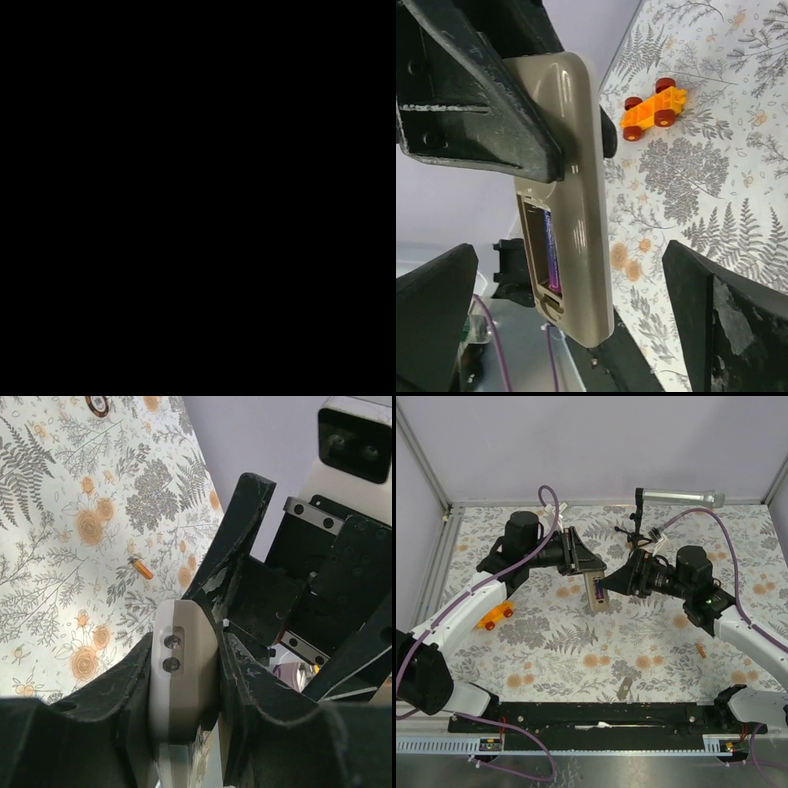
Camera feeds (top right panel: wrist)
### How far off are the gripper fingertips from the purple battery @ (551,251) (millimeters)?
11 mm

